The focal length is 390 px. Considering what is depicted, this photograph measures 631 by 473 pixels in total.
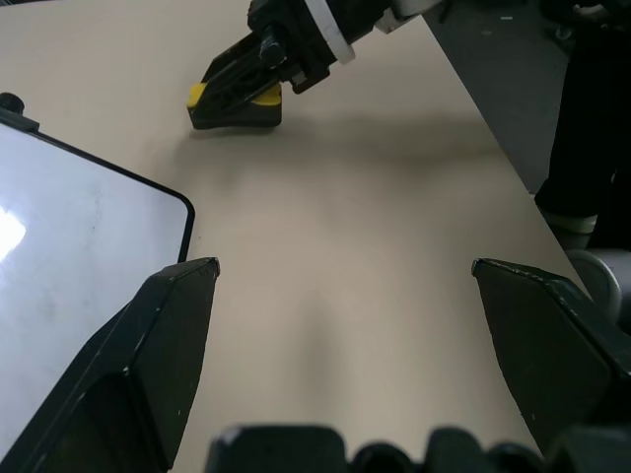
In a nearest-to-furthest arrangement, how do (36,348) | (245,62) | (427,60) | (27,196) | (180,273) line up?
1. (180,273)
2. (36,348)
3. (27,196)
4. (245,62)
5. (427,60)

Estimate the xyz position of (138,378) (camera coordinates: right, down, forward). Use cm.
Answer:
(-2.7, 2.2, 6.0)

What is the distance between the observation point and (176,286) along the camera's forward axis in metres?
0.075

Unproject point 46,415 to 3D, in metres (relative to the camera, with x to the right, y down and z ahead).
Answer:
(-0.038, 0.025, 0.054)

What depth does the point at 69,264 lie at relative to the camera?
0.588 ft

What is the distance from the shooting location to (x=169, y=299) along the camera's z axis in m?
0.071

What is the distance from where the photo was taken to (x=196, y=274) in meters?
0.087

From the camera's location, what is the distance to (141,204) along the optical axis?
0.223m

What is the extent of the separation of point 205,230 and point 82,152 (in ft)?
0.266

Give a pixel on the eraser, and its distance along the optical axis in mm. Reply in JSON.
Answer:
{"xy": [236, 104], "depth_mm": 263}

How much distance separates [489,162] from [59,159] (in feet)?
0.919

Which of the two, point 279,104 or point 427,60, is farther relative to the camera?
point 427,60

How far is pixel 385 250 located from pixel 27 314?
0.181m

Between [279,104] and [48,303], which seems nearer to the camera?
[48,303]

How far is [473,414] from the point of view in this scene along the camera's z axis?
0.591ft

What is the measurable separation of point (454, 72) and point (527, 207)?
165 mm

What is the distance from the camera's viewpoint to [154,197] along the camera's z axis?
0.232 m

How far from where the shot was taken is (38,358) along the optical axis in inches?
5.97
